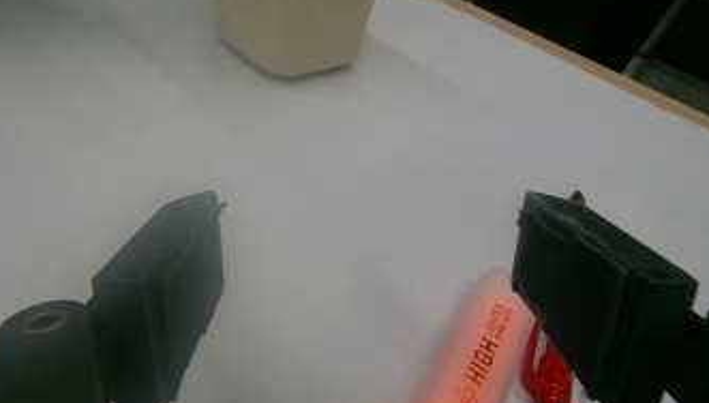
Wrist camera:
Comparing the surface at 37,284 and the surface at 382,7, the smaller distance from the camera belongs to the surface at 37,284.
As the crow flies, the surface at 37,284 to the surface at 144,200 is 5 cm.
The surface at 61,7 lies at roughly 30 cm from the camera.
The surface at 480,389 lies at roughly 14 cm from the camera.
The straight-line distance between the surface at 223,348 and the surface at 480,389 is 8 cm.
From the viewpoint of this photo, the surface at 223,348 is 15 cm away.
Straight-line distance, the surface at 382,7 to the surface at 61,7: 26 cm.
